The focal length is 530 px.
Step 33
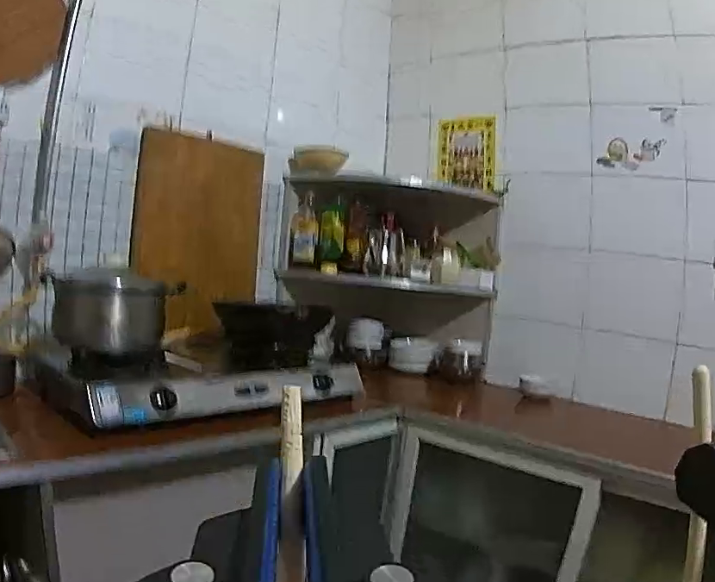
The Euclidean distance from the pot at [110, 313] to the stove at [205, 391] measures 0.8 feet.
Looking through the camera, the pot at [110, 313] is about 3.1 feet away.
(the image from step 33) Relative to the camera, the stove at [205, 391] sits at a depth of 3.2 feet.
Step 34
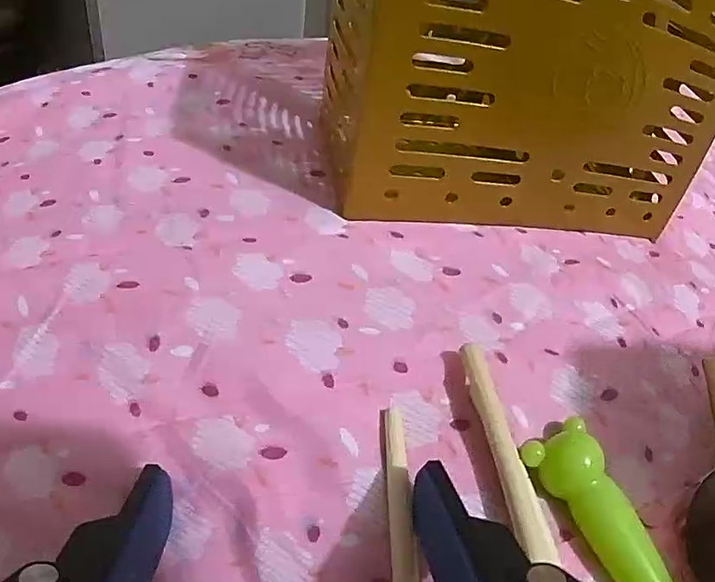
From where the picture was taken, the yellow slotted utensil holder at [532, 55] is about 0.5 feet away.
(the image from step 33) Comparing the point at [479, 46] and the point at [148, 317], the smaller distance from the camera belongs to the point at [148, 317].
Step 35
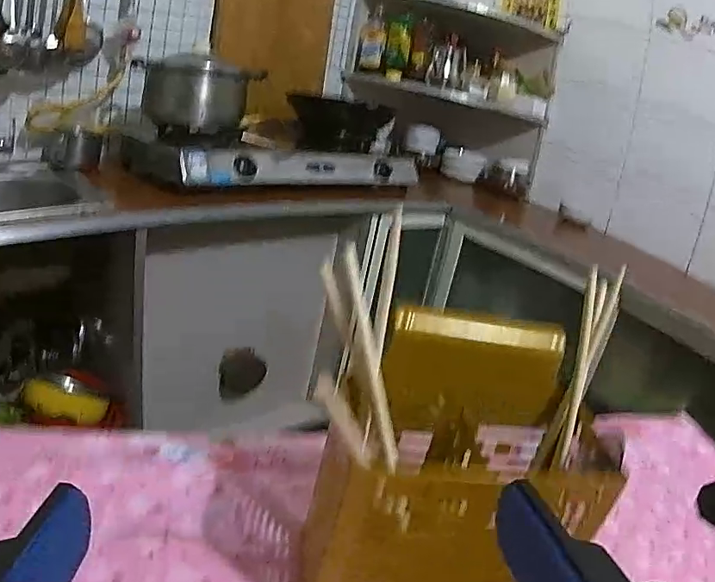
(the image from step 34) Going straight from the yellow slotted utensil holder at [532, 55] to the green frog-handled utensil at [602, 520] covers 0.4 feet.
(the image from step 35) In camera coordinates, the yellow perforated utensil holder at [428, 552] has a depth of 0.8 feet.
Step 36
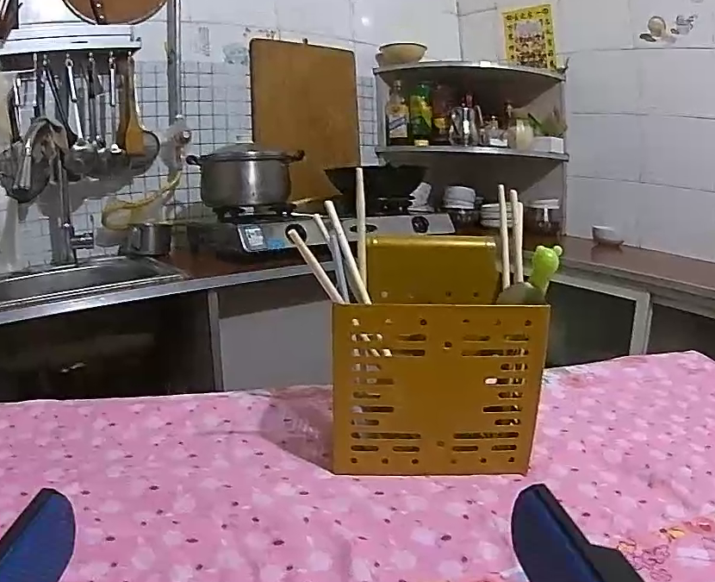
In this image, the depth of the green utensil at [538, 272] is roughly 1.2 feet.
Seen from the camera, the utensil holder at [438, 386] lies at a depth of 1.2 feet.
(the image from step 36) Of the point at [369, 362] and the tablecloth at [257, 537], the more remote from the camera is the point at [369, 362].
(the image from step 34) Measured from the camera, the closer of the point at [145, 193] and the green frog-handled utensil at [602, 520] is the green frog-handled utensil at [602, 520].
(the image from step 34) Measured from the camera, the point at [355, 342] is 0.5 feet away.
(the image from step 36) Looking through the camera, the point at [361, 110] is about 6.4 feet away.
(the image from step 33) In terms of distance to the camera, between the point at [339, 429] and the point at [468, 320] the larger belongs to the point at [468, 320].
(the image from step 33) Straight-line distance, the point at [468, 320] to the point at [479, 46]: 3.4 feet.
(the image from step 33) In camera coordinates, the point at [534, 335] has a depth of 5.6 feet.
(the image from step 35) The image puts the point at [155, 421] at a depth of 3.6 feet.
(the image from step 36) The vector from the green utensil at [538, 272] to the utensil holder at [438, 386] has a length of 0.3 feet.
